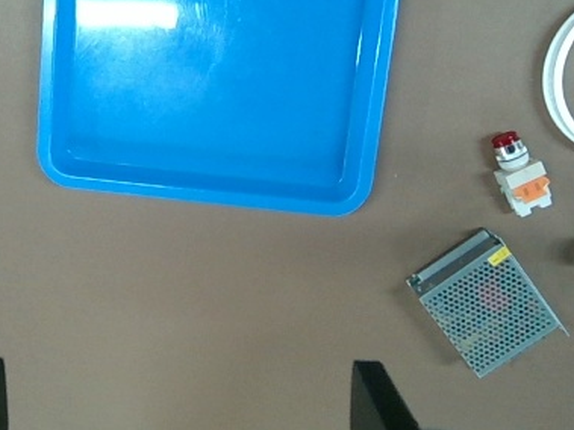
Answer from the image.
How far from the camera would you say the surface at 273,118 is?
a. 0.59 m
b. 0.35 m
a
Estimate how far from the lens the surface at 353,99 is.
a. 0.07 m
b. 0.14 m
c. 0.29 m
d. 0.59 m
d
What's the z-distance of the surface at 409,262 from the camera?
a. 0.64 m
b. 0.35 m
a
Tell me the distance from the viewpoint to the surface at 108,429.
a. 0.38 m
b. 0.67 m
b
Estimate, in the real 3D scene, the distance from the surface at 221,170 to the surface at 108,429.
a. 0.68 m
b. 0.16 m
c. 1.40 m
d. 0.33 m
d
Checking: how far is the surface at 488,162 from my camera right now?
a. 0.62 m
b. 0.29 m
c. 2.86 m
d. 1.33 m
a
